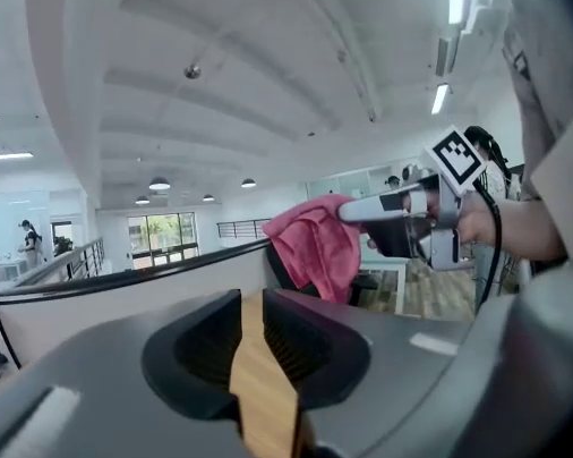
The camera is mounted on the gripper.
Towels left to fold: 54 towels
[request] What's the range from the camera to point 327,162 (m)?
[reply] It's about 5.54 meters away.
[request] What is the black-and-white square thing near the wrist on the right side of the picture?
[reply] A printed square marker
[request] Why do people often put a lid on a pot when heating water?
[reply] A lid keeps the heat in, so the water boils faster.
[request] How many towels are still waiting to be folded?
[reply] There are 54 towels left to fold.
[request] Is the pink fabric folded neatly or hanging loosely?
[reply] It is hanging loosely.
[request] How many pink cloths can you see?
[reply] There is one pink cloth.
